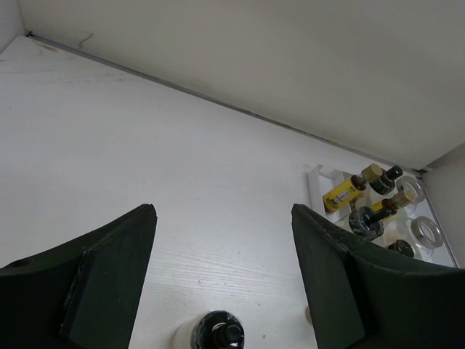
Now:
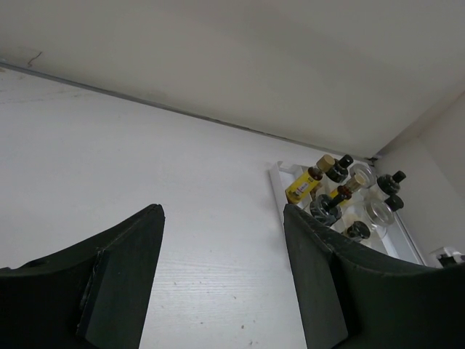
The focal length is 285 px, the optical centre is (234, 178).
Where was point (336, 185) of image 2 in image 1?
[381, 197]
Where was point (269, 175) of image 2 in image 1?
[307, 179]
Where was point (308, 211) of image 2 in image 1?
[346, 223]
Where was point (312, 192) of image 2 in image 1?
[351, 201]
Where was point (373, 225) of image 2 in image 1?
[416, 246]
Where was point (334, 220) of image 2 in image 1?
[375, 236]
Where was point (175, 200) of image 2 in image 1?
[207, 195]
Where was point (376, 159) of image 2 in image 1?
[425, 172]
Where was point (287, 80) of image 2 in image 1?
[338, 79]
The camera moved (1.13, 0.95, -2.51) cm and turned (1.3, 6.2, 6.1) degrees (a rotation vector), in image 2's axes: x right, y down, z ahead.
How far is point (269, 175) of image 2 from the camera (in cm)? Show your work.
Match in image 1: (307, 179)
Lens distortion: small
Without the rotation = (307, 179) rotated by (-1.3, -6.2, -6.1) degrees = (275, 179)
Parallax in x = 275 − 269 = 6 px, too small to triangulate
Estimated depth ≈ 71.3 cm
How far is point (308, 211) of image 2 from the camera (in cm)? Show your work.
Match in image 1: (346, 223)
Lens distortion: small
Without the rotation = (346, 223) rotated by (-1.3, -6.2, -6.1) degrees = (316, 218)
Parallax in x = 316 − 308 = 8 px, too small to triangulate
Estimated depth ≈ 58.3 cm
